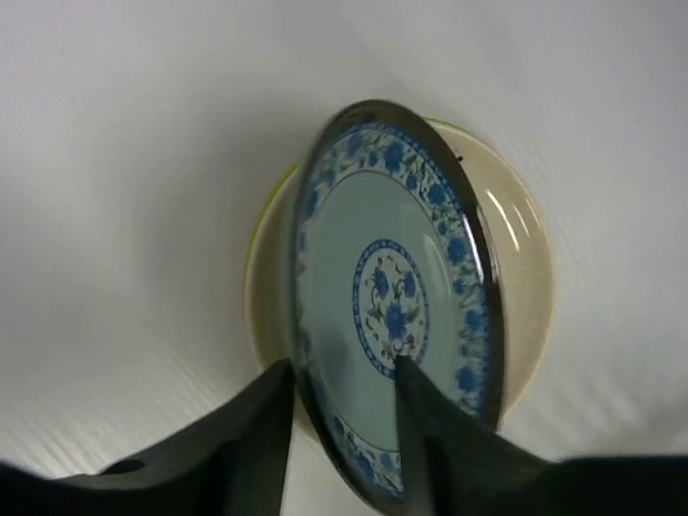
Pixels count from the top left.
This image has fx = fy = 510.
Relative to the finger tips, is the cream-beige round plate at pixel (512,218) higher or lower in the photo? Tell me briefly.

In the photo, the cream-beige round plate at pixel (512,218) appears higher than the finger tips.

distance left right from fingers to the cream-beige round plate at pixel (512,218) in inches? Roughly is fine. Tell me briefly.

3 in to the right, approximately.

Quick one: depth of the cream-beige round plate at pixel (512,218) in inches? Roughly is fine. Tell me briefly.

Roughly 11 in.

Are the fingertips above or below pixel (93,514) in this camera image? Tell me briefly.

In the camera image, the fingertips are above pixel (93,514).

